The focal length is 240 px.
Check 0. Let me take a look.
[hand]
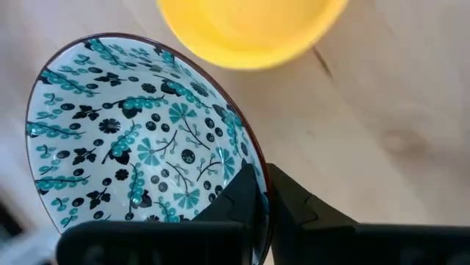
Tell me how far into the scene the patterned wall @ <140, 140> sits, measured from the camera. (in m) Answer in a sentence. The patterned wall @ <140, 140> sits 0.158 meters from the camera.
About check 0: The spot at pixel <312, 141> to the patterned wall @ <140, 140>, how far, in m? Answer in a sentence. A straight line from the spot at pixel <312, 141> to the patterned wall @ <140, 140> would be 0.125 meters long.
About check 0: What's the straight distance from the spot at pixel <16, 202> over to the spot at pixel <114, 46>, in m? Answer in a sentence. Measured in 3D, the distance from the spot at pixel <16, 202> to the spot at pixel <114, 46> is 0.382 meters.
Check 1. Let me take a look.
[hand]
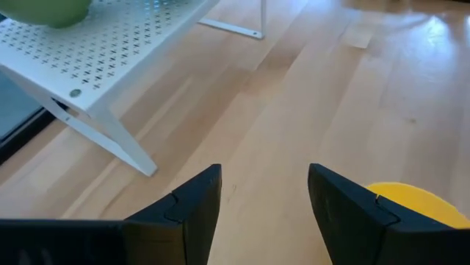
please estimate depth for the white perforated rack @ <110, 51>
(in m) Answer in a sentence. The distance from the camera to the white perforated rack @ <110, 51> is 0.226 meters.
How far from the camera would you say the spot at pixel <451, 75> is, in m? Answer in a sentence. The camera depth at the spot at pixel <451, 75> is 0.346 meters.
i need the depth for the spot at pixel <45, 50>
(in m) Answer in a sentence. The z-distance from the camera to the spot at pixel <45, 50> is 0.238 meters.
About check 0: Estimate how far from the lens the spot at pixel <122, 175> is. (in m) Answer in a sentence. The spot at pixel <122, 175> has a depth from the camera of 0.161 meters.
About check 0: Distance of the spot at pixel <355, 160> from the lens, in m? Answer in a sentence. From the lens, the spot at pixel <355, 160> is about 0.177 meters away.
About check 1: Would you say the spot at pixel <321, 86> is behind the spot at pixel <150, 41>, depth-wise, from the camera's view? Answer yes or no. yes
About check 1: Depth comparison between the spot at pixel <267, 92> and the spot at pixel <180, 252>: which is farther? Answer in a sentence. Out of the spot at pixel <267, 92> and the spot at pixel <180, 252>, the one further from the camera is the spot at pixel <267, 92>.
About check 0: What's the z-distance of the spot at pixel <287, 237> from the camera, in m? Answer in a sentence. Along the camera's viewing axis, the spot at pixel <287, 237> is 0.068 meters out.
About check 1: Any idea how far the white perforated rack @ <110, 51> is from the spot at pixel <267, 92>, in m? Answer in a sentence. The direct distance between the white perforated rack @ <110, 51> and the spot at pixel <267, 92> works out to 0.214 meters.
